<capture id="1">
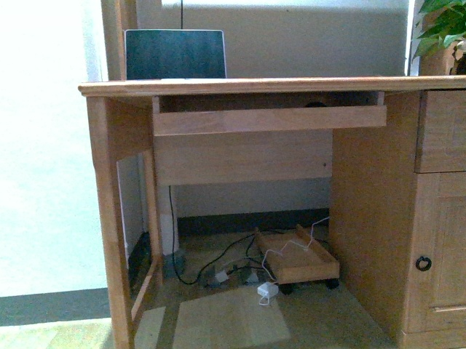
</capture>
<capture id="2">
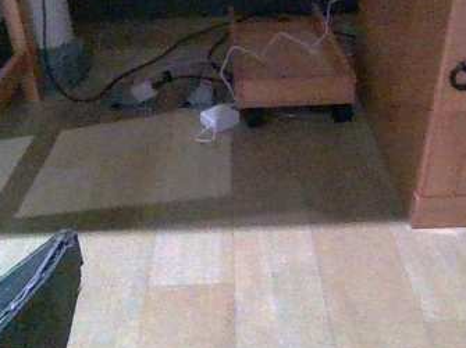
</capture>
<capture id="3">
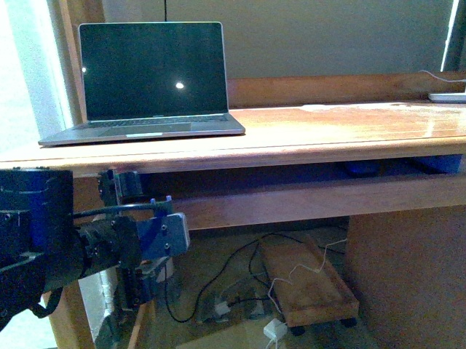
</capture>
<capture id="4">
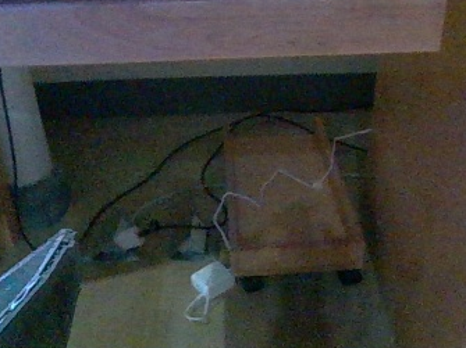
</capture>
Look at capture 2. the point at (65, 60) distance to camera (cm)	132.8
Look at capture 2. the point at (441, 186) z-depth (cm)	85.3
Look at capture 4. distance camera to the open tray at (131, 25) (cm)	39.4
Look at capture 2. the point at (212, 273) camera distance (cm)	85.3
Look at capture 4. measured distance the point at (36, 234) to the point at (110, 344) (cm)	35.0
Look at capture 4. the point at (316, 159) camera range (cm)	122.2
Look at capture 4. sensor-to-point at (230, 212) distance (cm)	110.3
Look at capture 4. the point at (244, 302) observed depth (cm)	103.0
